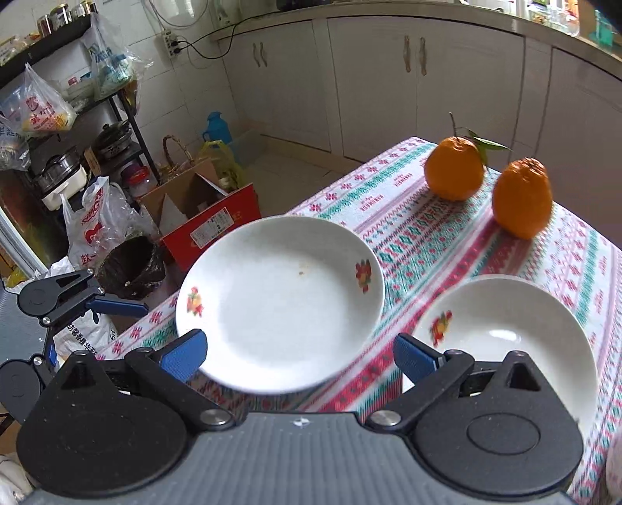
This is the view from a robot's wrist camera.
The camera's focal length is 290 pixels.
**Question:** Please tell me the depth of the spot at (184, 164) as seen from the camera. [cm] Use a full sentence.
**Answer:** The estimated depth of the spot at (184, 164) from the camera is 133.8 cm.

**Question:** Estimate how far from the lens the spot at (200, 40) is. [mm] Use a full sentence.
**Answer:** The estimated depth of the spot at (200, 40) from the camera is 1218 mm.

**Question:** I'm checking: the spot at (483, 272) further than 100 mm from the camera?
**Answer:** Yes

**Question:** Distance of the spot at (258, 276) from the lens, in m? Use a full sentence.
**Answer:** The spot at (258, 276) appears at a camera distance of 0.287 m.

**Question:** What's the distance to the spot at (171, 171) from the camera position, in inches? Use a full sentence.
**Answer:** The z-distance from the camera to the spot at (171, 171) is 44.8 in.

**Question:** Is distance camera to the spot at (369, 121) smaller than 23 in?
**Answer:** No

